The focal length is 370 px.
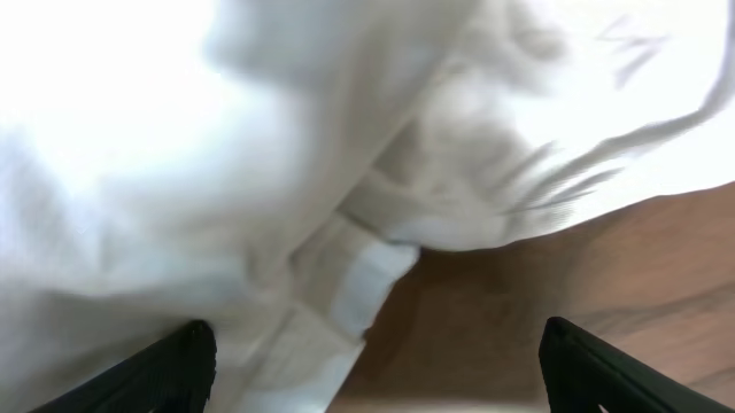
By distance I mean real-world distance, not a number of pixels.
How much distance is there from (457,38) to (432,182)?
1.75 inches

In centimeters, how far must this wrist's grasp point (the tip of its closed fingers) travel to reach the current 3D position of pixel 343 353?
1.9

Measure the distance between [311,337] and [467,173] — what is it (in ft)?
0.22

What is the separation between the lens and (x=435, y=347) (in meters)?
0.11

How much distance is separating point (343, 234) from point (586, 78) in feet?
0.28

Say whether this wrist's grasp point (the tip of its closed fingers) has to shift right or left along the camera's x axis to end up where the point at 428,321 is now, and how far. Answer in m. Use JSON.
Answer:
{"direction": "right", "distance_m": 0.018}

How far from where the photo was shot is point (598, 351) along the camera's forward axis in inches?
2.91

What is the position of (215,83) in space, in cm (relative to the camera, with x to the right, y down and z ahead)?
(-4.5, -3.6, 10.8)

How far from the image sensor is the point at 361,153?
0.11m

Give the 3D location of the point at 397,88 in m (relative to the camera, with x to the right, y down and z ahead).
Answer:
(0.008, -0.035, 0.110)

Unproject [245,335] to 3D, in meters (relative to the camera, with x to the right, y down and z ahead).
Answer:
(-0.037, 0.038, 0.108)

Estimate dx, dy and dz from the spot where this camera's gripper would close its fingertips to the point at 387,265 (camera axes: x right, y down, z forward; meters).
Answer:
(0.006, -0.016, 0.015)

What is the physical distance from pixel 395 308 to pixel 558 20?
99 mm

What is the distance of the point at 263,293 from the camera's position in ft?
0.35

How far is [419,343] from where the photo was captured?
11.0 cm

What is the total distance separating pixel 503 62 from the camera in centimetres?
11.2

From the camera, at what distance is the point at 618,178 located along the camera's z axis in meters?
0.11

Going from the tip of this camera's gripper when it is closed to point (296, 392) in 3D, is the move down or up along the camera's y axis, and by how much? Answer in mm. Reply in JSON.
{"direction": "down", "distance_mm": 21}

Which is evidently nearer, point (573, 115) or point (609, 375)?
point (609, 375)

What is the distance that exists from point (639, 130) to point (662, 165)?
0.01 metres

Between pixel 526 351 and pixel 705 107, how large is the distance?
88 millimetres

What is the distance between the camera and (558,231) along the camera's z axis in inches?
4.30

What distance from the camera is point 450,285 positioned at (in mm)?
110

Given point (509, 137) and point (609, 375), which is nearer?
point (609, 375)
